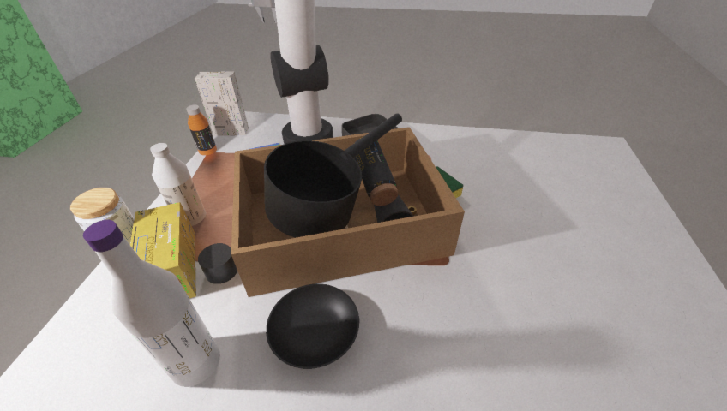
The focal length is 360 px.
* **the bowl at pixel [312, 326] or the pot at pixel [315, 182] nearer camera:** The bowl
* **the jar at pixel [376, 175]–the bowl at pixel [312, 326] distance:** 29.7 centimeters
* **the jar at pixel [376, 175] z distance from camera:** 70.1 centimeters
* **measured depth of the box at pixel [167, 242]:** 63.9 centimeters
